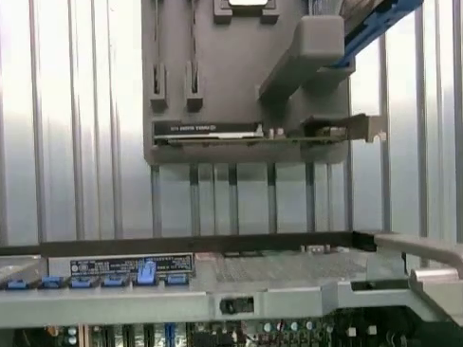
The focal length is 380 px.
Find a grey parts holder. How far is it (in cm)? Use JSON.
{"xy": [241, 86], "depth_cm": 37.6}
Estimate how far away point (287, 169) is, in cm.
38.9
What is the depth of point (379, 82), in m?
0.390
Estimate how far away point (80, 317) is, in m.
0.217
